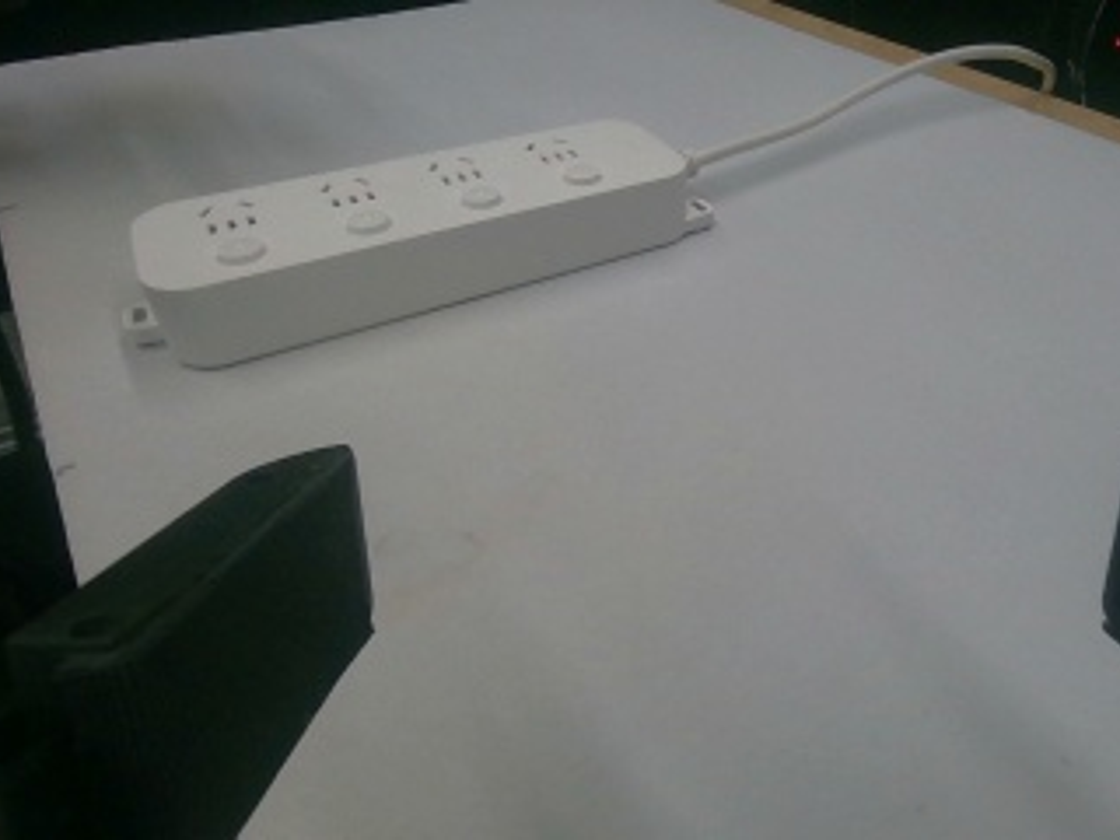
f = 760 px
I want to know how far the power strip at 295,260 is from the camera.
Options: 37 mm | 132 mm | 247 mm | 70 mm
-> 247 mm
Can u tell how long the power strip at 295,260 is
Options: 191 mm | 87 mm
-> 191 mm
